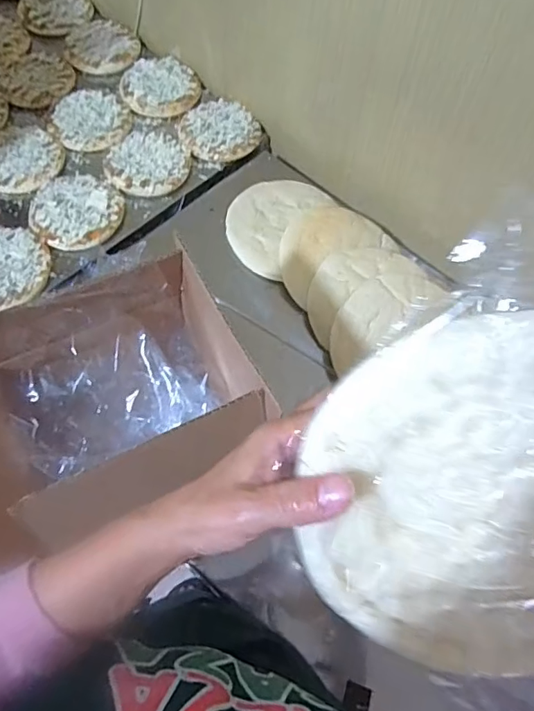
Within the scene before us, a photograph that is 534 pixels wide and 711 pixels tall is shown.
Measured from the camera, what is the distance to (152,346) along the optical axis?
0.599 metres

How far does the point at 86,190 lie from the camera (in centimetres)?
85.4

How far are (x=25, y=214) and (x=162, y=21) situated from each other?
0.490m

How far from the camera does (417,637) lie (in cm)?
26.7

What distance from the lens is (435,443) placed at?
23.3cm

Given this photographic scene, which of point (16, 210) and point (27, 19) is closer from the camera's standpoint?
point (16, 210)

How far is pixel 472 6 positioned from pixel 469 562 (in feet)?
2.014

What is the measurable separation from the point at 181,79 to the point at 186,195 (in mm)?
278

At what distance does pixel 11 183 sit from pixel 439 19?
706 millimetres

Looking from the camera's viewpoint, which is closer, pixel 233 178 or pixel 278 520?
pixel 278 520

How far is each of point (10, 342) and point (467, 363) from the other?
0.431 meters

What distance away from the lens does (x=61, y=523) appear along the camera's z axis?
0.393 m

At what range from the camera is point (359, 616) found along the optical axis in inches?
10.27

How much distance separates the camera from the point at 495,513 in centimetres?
24.9

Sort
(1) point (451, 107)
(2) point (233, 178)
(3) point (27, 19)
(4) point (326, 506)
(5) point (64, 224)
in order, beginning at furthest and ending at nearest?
(3) point (27, 19)
(2) point (233, 178)
(5) point (64, 224)
(1) point (451, 107)
(4) point (326, 506)

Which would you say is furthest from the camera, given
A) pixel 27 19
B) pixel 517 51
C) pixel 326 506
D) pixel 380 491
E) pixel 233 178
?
pixel 27 19

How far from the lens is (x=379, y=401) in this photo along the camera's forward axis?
0.224 metres

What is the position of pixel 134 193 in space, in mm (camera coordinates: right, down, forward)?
(-229, -280, 877)

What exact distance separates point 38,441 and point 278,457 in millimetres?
382

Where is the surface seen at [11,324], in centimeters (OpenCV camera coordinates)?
(-23.3, -2.8, 46.6)

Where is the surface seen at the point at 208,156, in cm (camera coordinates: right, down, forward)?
(-10.6, -36.1, 92.1)

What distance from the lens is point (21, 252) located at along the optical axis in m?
0.794

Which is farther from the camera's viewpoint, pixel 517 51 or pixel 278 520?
pixel 517 51
